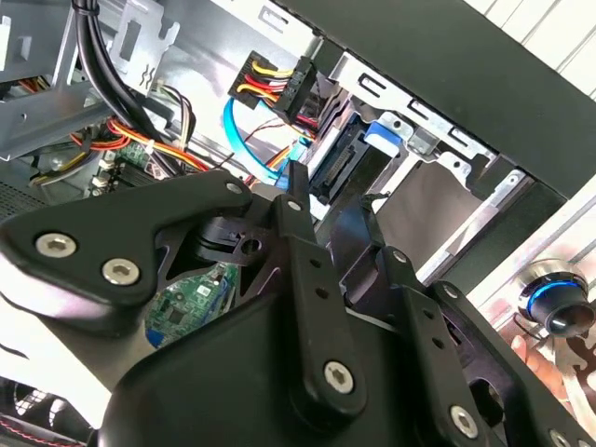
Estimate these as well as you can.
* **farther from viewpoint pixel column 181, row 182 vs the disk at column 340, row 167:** disk at column 340, row 167
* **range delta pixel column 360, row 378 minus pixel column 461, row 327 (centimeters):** -4.3
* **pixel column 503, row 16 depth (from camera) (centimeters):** 28.5
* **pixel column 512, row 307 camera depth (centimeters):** 39.7
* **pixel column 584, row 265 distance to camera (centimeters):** 35.6
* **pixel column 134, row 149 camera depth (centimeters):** 33.5
